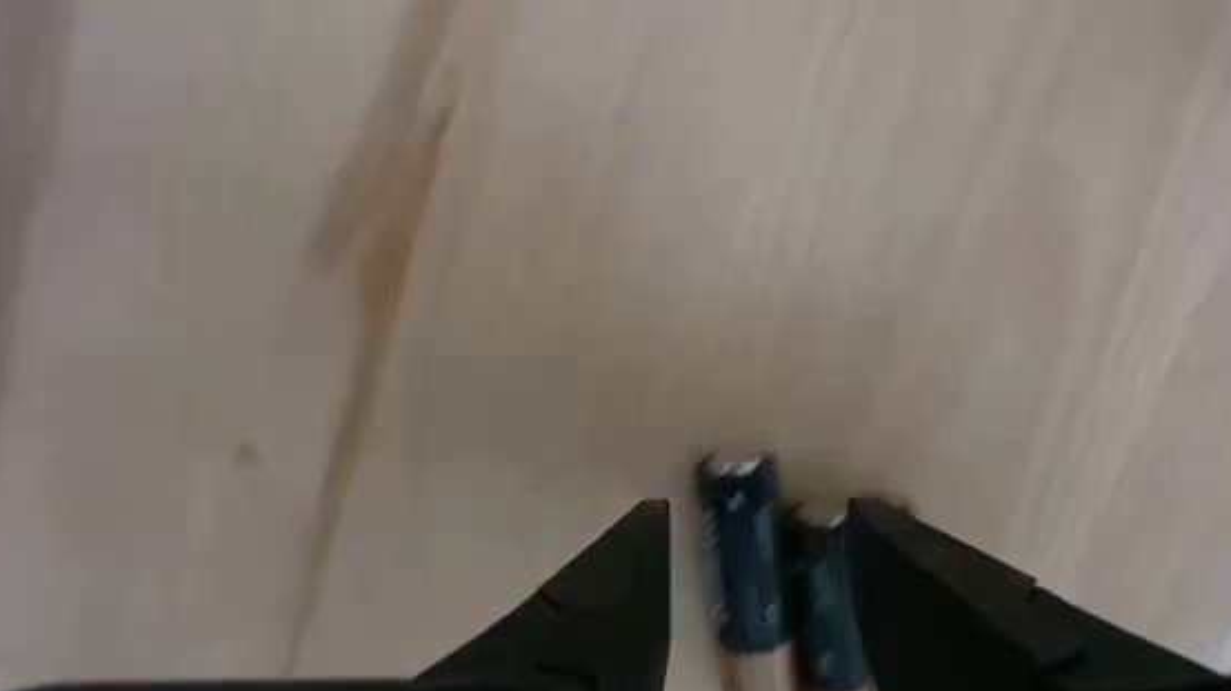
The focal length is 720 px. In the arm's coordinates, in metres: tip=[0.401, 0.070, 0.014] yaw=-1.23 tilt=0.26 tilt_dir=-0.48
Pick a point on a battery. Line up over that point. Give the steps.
Battery: pixel (736, 481)
Going straight down, the gripper lands at: (743, 509)
Error right in the image ≈ -0.001 m
Error up in the image ≈ 0.005 m
Image right, in the arm's axes = (cos(yaw), sin(yaw)) = (cos(-1.23), sin(-1.23)) = (0.334, -0.942)
Image up, in the arm's axes = (-sin(yaw), cos(yaw)) = (0.942, 0.334)
Move = error right × image right + error up × image up = -0.001 × (0.334, -0.942) + 0.005 × (0.942, 0.334) = (0.004, 0.003) m
New position = tip + move = (0.401, 0.070) + (0.004, 0.003) = (0.405, 0.073) m
Distance to move = √(0.004² + 0.003²) = 0.005 m
Already lined up (within 0.02 m)? 0.005 < 0.02, so yes
